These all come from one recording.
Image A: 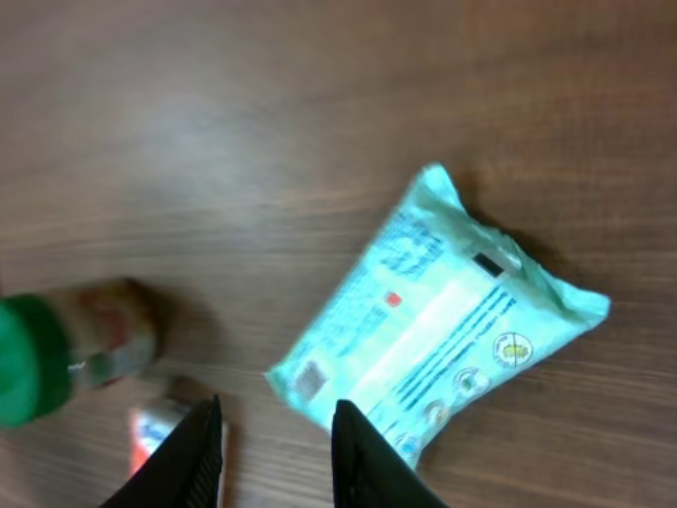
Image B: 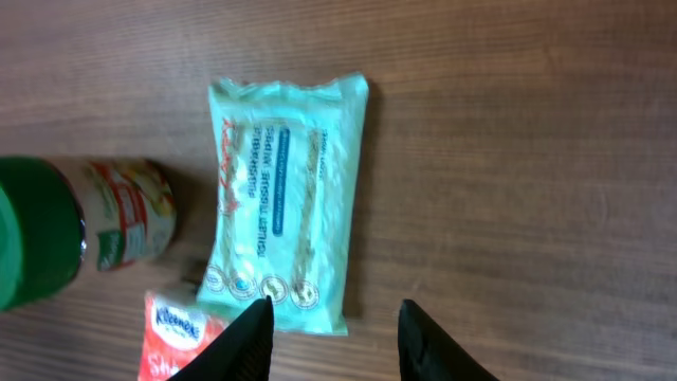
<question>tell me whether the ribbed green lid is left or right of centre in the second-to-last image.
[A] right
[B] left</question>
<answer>B</answer>
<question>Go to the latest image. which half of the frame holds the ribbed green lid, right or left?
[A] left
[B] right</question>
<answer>A</answer>
